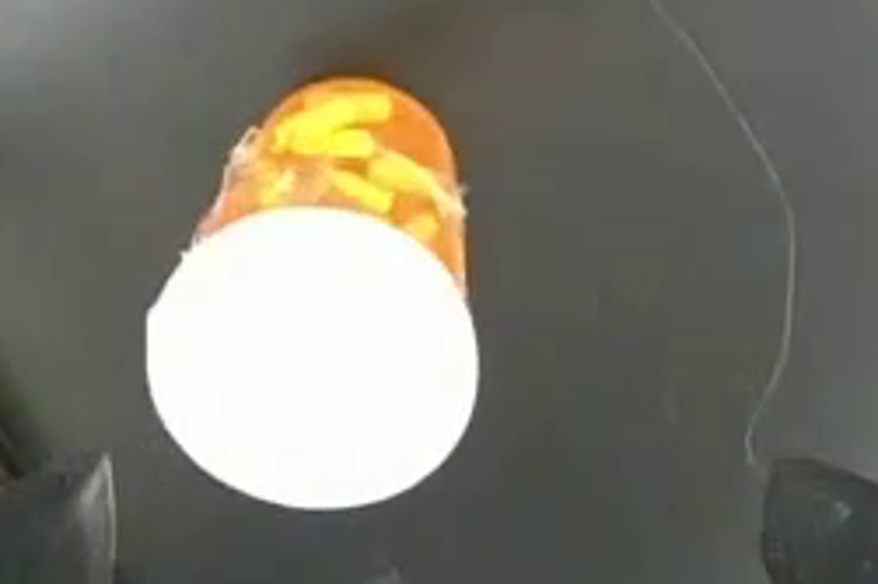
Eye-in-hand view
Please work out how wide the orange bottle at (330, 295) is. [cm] 3.9 cm
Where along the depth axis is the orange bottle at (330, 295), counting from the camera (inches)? 5.7 in
